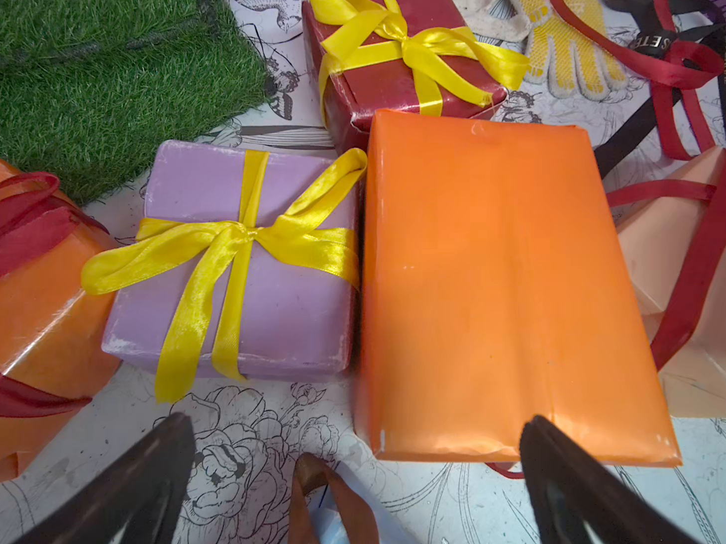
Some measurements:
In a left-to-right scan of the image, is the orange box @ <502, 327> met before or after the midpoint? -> After.
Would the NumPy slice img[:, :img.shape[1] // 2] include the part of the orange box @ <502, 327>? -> No.
